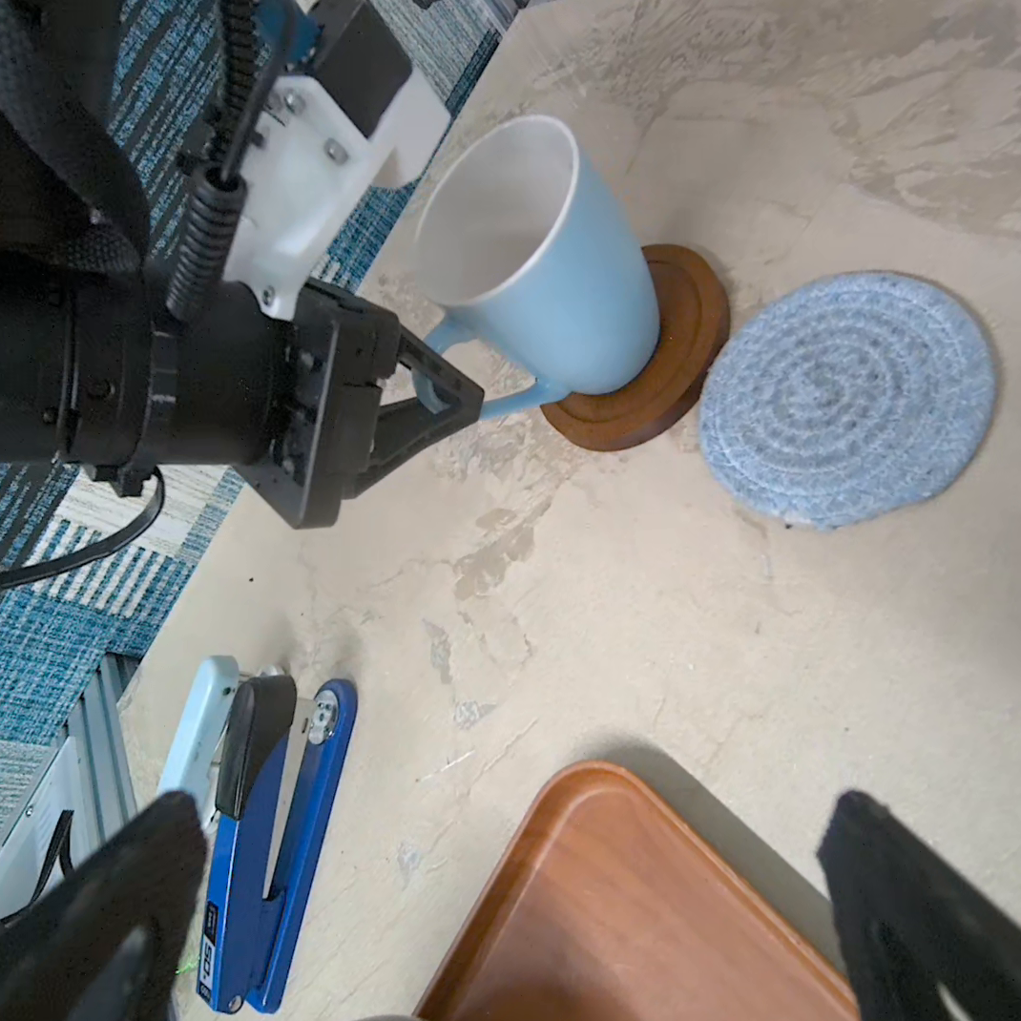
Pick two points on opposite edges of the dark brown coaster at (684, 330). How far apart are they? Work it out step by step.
Physical span: about 10.4 cm
Edges: (589, 451), (709, 263)
Span in pixels = sqrt((709 - 589)^2 + (451 - 263)^2) = 223 px
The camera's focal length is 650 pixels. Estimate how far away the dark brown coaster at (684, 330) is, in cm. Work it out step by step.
Depth = focal length * physical span / span in pixels = 650 * 10.4 / 223 = 30.3 cm
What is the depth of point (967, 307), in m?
0.24
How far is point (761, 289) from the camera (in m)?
0.30
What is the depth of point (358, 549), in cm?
43.4
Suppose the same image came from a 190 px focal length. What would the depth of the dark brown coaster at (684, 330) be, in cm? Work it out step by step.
Depth = focal length * physical span / span in pixels = 190 * 10.4 / 223 = 8.9 cm
